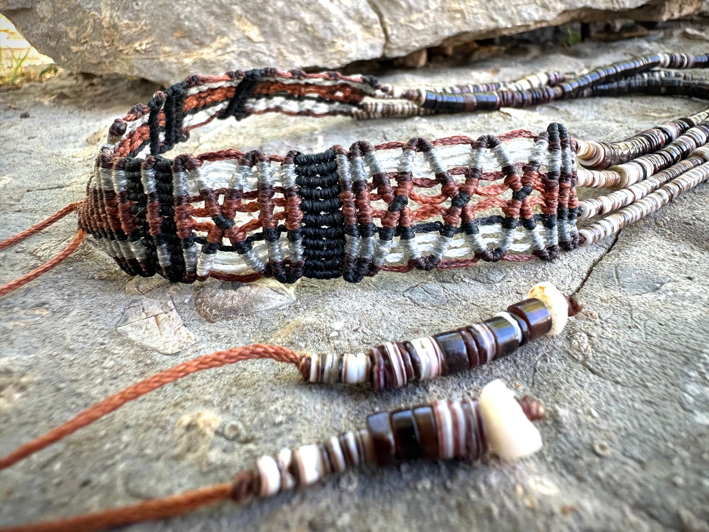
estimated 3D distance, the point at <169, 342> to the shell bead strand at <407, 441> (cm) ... 3.5
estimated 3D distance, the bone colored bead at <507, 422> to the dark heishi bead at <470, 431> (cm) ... 0.4
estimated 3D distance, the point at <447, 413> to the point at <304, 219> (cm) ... 3.5
